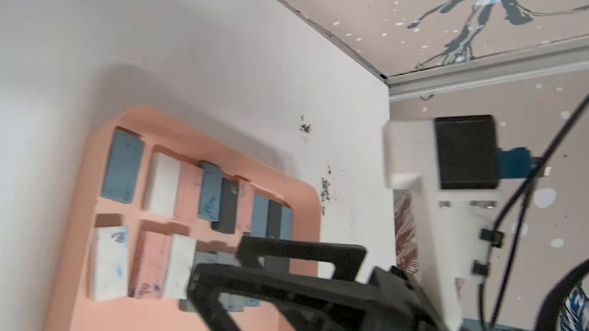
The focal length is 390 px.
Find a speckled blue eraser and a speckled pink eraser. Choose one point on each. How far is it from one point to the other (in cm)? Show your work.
Speckled blue eraser: pixel (126, 152), depth ≈ 27.5 cm
Speckled pink eraser: pixel (149, 275), depth ≈ 28.0 cm
Difference in the image plane ≈ 8.5 cm
Depth difference = 28.0 - 27.5 = 0.5 cm
Straight-line distance = √(difference in the image plane² + depth difference²) = √(8.5² + 0.5²) = 8.5 cm
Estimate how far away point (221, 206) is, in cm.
34.3
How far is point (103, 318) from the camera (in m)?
0.260
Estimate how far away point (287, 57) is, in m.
0.482
